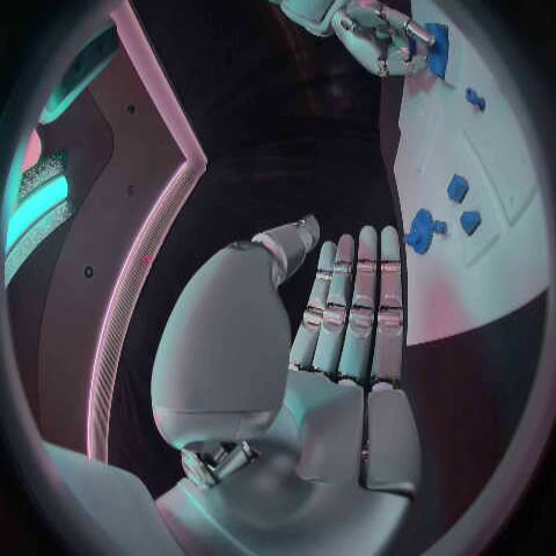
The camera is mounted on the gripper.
the surface at (409, 184) camera distance: 0.23 m.
the surface at (176, 190) distance from viewpoint: 1.37 m.
the surface at (166, 210) distance from lens: 1.29 m.
measured depth of the surface at (185, 190): 1.44 m.
point-to-point distance the surface at (185, 190)–the surface at (166, 210): 0.29 m.
camera-nearest of the surface at (407, 217) and the surface at (181, 204): The surface at (407, 217).
